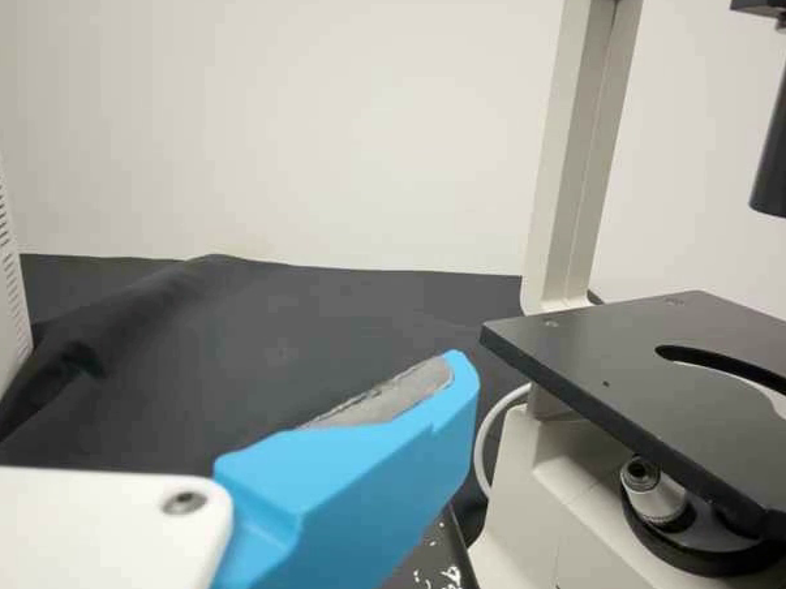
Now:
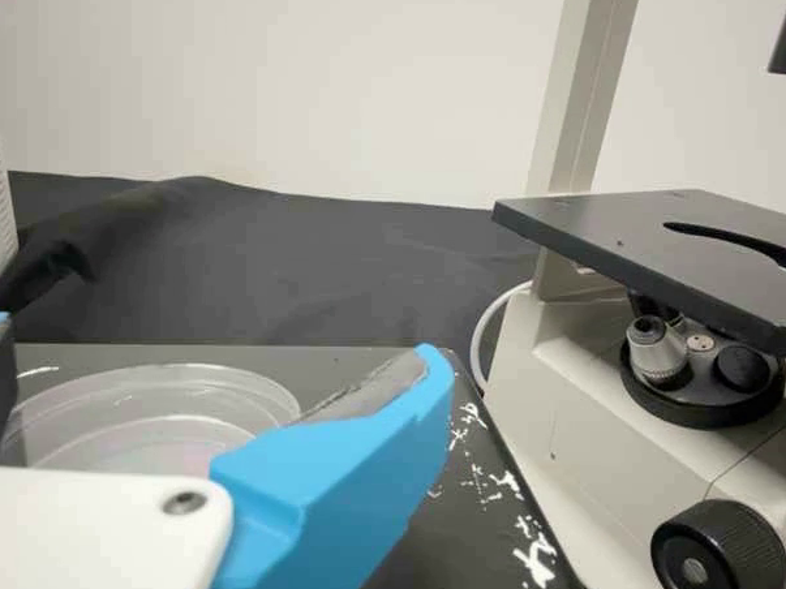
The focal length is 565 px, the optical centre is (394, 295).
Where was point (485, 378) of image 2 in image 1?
[489, 484]
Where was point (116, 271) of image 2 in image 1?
[127, 366]
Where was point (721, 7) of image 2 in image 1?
[725, 73]
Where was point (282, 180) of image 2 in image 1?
[296, 254]
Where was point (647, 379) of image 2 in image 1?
[647, 520]
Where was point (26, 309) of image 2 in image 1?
[35, 418]
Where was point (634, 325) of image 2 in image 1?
[627, 468]
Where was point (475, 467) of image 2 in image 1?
out of view
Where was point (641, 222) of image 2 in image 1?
[633, 348]
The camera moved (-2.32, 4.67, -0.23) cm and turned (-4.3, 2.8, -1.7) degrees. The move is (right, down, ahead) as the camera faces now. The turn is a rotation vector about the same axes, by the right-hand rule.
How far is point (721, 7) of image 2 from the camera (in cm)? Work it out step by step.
In image 1: (725, 73)
Lens distortion: small
Corrected for the turn = (725, 73) rotated by (4.3, -2.8, 1.7) degrees = (706, 39)
Shift in y = 39 − 7 = 32 px
Pixels from centre = 39 − 295 = -256 px
Depth = (focal length × move down − pixels from centre × move ahead) / shift = (565 × 4.67 − (-256) × (-0.23)) / 32 = (2638.55 − 58.88) / 32 = 2579.67 / 32 = 80.6 cm
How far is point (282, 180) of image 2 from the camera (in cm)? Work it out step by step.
In image 1: (296, 254)
Lens distortion: small
Corrected for the turn = (296, 254) rotated by (4.3, -2.8, 1.7) degrees = (268, 207)
Shift in y = 207 − 180 = 27 px
Pixels from centre = 207 − 295 = -88 px
Depth = (focal length × move down − pixels from centre × move ahead) / shift = (565 × 4.67 − (-88) × (-0.23)) / 27 = (2638.55 − 20.24) / 27 = 2618.31 / 27 = 97.0 cm
